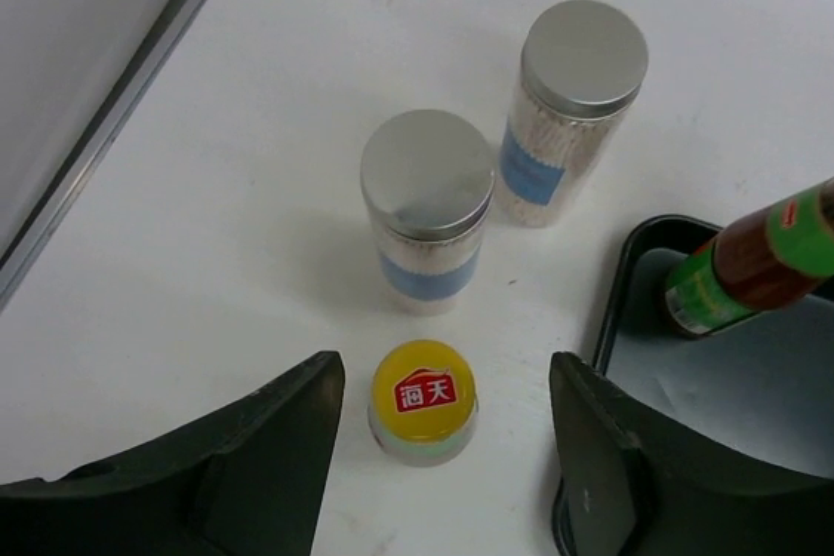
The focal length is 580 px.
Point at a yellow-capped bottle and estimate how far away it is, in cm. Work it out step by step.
Position in the image: (781, 249)
Edges: (786, 199), (827, 277)
Size in the image = √((827 - 786)² + (277 - 199)²) = 88 px
True size ≈ 4.0 cm
Depth = focal length × true size / size in the image = 580 × 4.0 / 88 = 26.4 cm
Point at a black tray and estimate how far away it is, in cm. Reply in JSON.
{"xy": [824, 386], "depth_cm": 38.6}
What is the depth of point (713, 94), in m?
0.439
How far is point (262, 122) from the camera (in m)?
0.411
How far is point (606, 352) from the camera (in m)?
0.371
